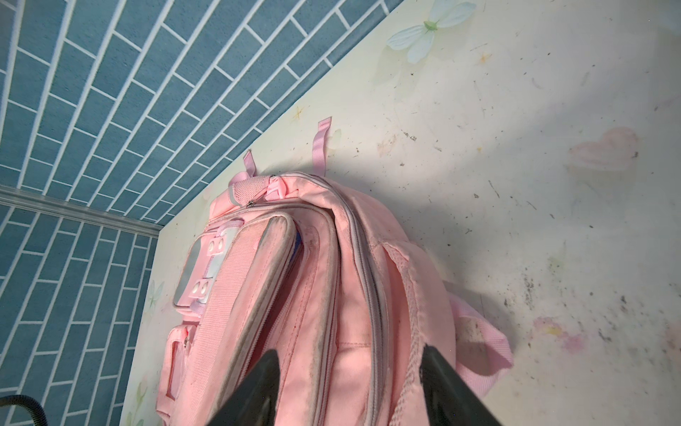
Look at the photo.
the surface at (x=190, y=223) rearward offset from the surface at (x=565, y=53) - 16.6 inches
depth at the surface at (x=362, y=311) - 7.1 inches
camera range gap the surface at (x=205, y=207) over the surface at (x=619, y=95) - 16.6 inches
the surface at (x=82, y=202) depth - 26.3 inches
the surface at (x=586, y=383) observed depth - 6.0 inches
